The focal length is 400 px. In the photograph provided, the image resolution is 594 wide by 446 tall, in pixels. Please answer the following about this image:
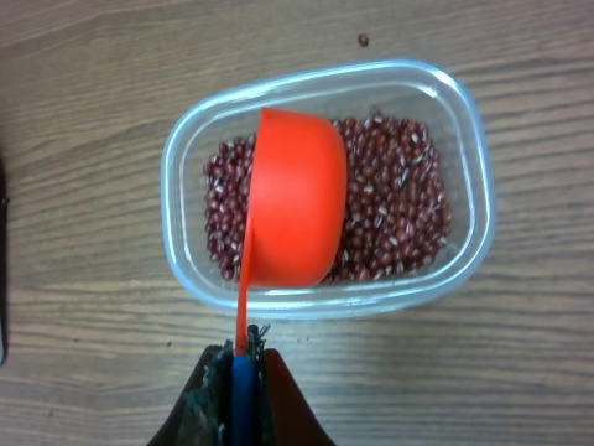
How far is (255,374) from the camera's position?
0.079 m

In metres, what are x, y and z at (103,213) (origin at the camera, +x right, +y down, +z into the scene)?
(-0.148, -0.007, 0.293)

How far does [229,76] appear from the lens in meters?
0.290

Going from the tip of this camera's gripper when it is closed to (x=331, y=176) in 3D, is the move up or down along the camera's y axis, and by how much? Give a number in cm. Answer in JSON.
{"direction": "up", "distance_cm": 4.8}

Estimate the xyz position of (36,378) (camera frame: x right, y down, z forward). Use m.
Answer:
(-0.199, 0.119, 0.286)

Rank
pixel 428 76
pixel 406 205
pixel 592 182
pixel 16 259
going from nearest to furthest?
pixel 428 76
pixel 406 205
pixel 592 182
pixel 16 259

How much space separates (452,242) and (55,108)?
1.029 ft

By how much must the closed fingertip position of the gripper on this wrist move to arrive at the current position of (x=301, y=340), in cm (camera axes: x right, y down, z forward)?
(1.3, 4.0, 16.5)

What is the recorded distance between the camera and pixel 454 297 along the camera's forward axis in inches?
9.78

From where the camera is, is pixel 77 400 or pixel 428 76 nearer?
pixel 428 76

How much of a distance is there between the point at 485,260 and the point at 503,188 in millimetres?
44

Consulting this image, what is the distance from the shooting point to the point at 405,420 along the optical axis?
0.245 m

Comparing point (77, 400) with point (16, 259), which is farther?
point (16, 259)

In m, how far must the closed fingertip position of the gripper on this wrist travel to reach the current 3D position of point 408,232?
0.142

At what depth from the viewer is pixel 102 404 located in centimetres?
27.6

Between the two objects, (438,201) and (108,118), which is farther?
(108,118)

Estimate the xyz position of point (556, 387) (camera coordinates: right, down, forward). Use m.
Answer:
(0.141, 0.090, 0.235)

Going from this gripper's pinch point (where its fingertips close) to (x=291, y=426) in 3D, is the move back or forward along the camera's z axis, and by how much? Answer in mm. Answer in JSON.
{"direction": "back", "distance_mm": 35}

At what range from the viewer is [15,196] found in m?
0.308

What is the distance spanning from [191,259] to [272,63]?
0.517 ft

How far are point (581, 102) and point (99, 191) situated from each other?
1.061 feet

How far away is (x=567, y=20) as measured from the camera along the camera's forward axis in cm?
25.8

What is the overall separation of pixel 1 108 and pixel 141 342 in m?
0.240

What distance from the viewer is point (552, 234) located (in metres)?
0.245

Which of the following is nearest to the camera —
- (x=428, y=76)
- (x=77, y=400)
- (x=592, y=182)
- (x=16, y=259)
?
(x=428, y=76)

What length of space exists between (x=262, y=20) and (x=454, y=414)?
0.941 ft

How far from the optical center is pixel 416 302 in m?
0.188
